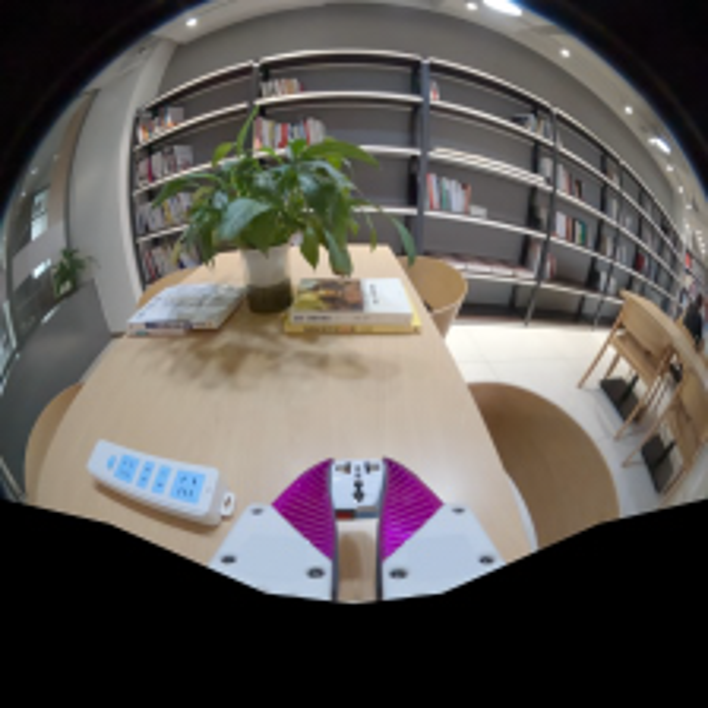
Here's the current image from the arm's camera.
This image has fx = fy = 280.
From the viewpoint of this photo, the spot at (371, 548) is 0.19 m away.
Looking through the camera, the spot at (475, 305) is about 2.24 m away.
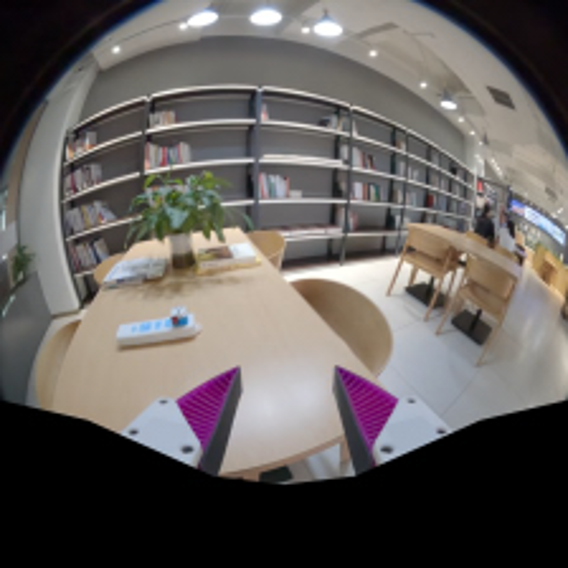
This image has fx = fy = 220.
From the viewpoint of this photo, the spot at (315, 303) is 0.76 m away.
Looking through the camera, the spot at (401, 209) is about 2.77 m away.
